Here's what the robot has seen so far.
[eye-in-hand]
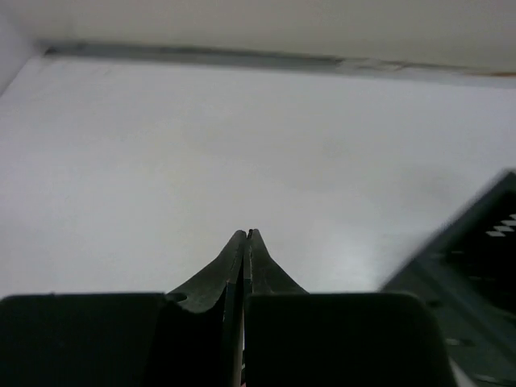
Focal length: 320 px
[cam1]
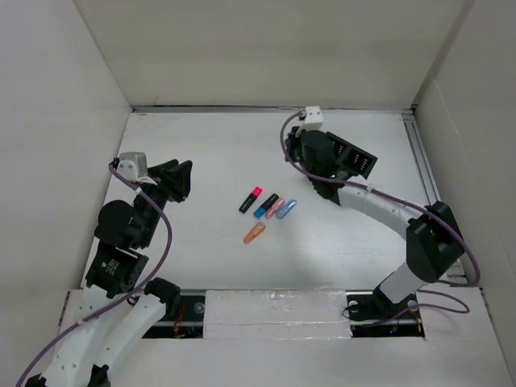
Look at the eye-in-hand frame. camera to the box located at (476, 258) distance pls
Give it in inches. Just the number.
8.1

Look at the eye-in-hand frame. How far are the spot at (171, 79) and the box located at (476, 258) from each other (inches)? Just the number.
18.8

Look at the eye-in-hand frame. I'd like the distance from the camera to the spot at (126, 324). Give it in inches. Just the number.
1.2

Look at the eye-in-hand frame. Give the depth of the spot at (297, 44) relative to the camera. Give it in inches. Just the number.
18.8

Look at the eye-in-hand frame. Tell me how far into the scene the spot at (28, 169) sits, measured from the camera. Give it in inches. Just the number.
19.0

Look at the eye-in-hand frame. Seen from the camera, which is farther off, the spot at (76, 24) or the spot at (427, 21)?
spot at (76, 24)

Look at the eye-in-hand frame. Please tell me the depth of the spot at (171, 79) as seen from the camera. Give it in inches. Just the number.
20.2

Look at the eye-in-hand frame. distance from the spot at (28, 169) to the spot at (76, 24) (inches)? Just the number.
11.1

